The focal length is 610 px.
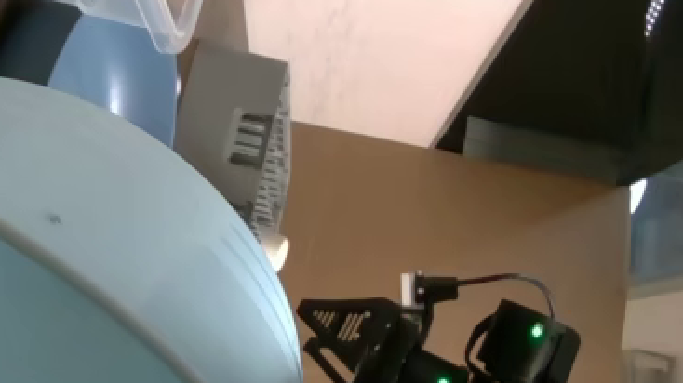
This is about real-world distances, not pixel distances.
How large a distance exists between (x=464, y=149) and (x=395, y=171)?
14.4cm

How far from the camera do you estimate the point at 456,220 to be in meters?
1.170

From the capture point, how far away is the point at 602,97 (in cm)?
102.1

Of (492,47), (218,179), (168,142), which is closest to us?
(168,142)

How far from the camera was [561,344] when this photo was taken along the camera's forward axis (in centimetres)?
51.2

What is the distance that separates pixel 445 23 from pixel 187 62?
37.8 centimetres

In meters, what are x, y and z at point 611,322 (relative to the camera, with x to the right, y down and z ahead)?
(0.496, 0.243, 1.147)

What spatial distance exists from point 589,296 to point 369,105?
0.543 meters

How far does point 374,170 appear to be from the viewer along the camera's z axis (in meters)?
1.183

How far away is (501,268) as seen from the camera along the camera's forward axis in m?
1.153

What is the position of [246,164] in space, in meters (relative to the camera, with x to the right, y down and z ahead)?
(-0.100, -0.028, 0.629)

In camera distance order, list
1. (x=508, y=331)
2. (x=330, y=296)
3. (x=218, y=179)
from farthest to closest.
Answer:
1. (x=330, y=296)
2. (x=218, y=179)
3. (x=508, y=331)

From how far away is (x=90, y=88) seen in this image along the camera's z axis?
0.369 meters

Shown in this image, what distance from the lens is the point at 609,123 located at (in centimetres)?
110.8

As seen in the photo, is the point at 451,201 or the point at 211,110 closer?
the point at 211,110

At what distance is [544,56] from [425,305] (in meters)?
0.503

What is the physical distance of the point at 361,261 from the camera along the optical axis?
113.4cm

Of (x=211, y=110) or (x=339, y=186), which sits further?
(x=339, y=186)

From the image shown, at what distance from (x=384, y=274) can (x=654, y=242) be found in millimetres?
2319

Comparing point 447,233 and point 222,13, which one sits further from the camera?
point 447,233

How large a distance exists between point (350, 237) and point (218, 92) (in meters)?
0.560

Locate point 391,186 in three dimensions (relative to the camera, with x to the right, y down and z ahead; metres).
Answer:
(0.094, -0.008, 1.178)

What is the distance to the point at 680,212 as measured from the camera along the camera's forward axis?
288.0cm
